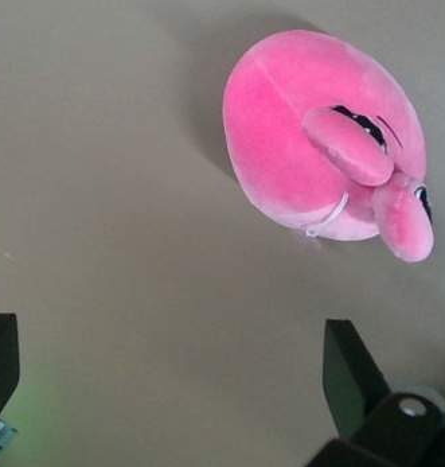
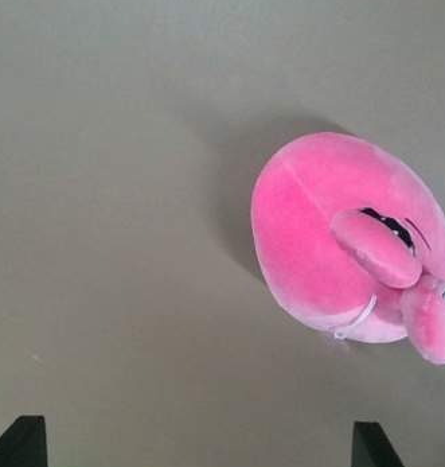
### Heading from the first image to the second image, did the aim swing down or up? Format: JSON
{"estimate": "up"}

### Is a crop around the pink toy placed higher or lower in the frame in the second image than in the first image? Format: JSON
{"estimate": "lower"}

